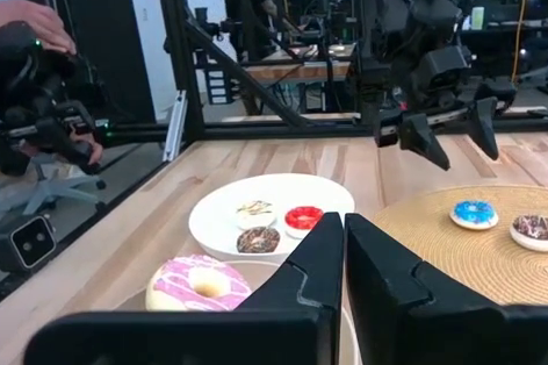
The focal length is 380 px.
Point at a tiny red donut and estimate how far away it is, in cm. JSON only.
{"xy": [303, 217], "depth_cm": 42.9}
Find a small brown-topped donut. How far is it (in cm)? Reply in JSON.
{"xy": [259, 240], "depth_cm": 39.6}
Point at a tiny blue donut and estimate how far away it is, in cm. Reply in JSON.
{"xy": [473, 215], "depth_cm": 41.7}
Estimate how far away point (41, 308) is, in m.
0.343
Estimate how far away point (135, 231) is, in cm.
46.4
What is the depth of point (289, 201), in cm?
47.7
